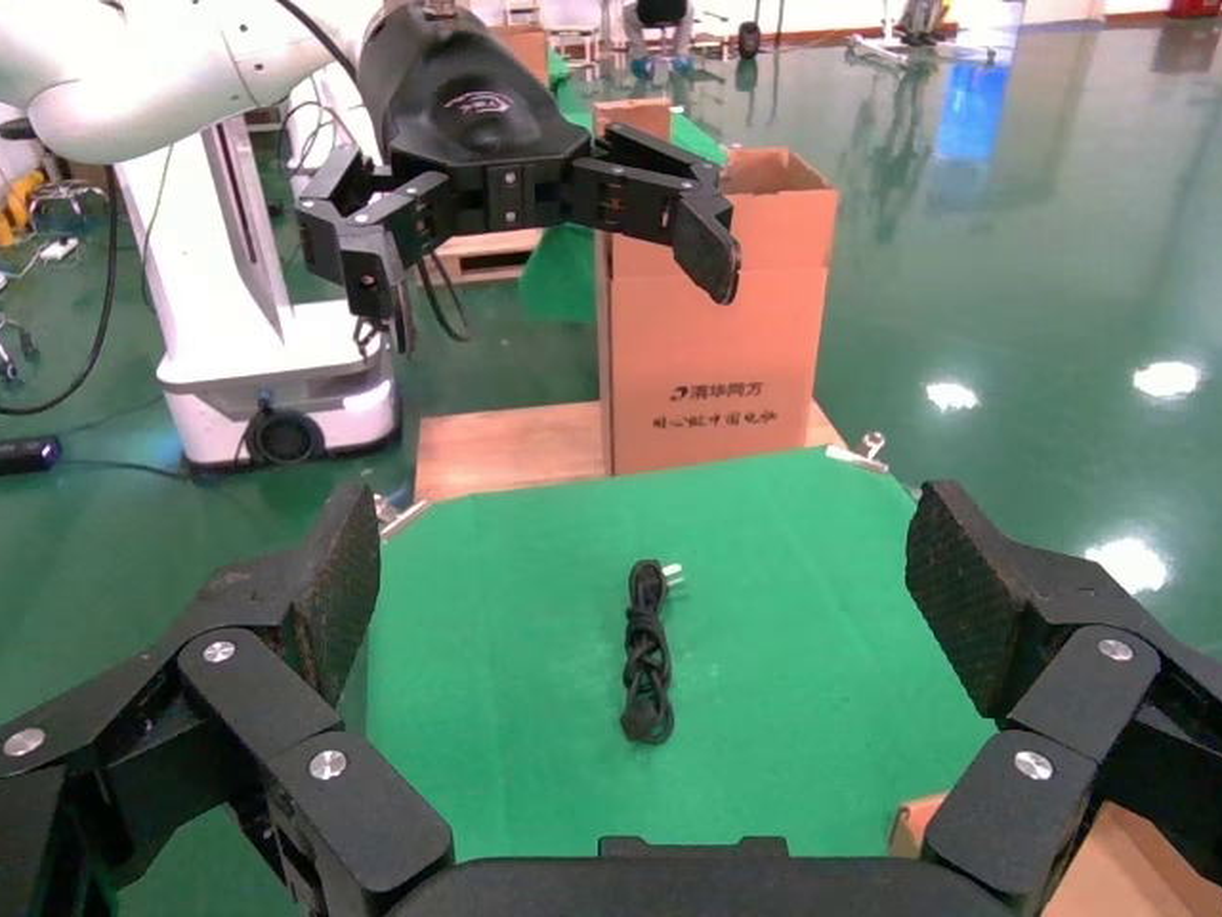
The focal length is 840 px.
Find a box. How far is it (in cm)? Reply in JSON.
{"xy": [705, 362], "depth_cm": 155.2}
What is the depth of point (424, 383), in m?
2.46
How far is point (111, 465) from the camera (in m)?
2.26
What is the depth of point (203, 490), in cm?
214.3
